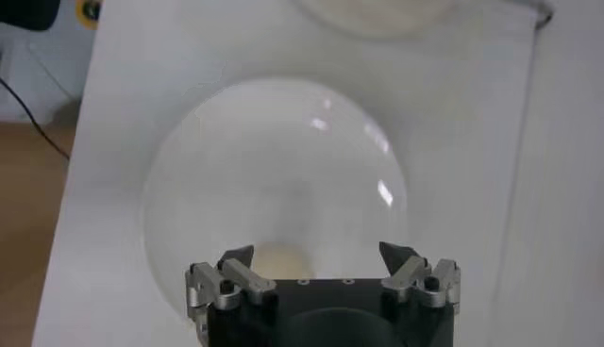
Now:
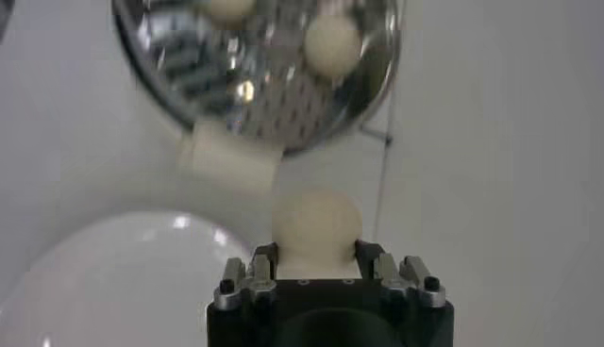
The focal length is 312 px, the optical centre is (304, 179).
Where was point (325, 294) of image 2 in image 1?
on the gripper
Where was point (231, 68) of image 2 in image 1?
out of view
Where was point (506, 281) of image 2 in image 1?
out of view
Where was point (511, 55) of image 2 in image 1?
out of view
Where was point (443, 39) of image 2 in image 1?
out of view
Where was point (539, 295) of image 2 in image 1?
out of view
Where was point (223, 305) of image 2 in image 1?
on the gripper
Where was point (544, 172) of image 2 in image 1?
out of view
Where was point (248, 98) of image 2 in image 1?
out of view
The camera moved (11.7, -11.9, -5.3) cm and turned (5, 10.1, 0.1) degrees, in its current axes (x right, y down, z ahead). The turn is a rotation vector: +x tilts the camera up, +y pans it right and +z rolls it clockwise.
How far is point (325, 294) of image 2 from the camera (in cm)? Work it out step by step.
In image 1: it moves with the camera, so can't triangulate
Depth by eye ≈ 15.3 cm
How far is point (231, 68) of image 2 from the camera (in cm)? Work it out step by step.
In image 1: out of view, so can't triangulate
Depth by eye ≈ 34.0 cm
